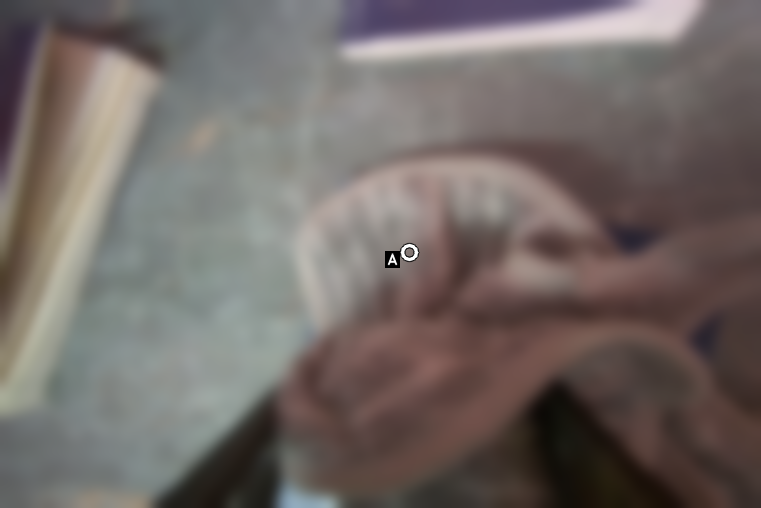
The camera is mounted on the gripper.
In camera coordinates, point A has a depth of 0.11 m.
